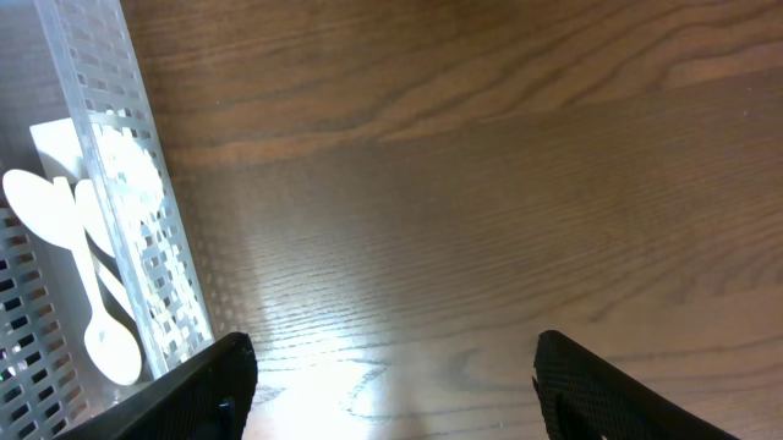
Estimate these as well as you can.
> How big is the sideways gap from the hand to the white spoon at <42, 203>, and which way in cm?
left 24.2
> Tell me how far into the scene the white spoon at <42, 203> sits, measured from the camera. [cm] Leave out the unit.
27.3
